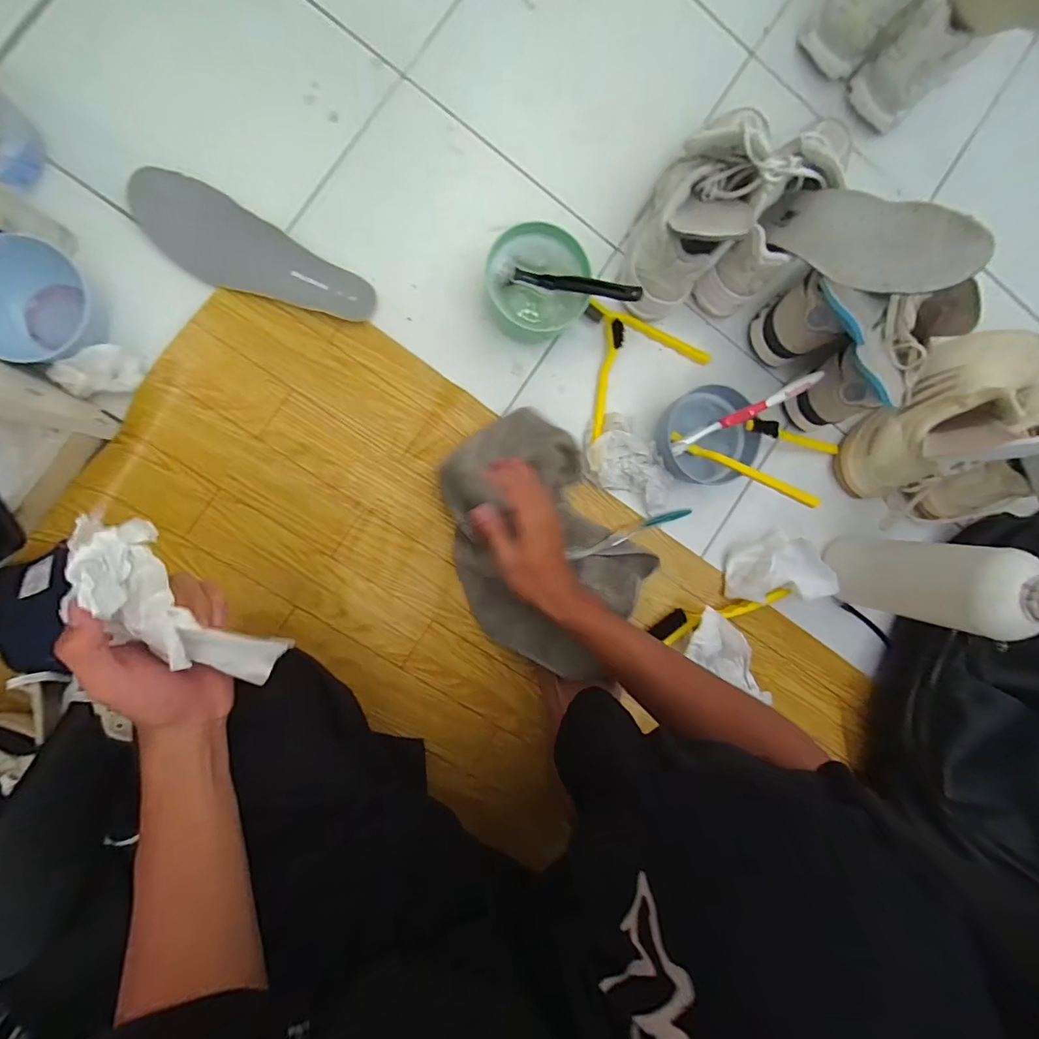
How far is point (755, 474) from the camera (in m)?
0.523
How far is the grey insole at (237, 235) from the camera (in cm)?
48.9
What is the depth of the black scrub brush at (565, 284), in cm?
49.4
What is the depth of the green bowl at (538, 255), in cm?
51.2
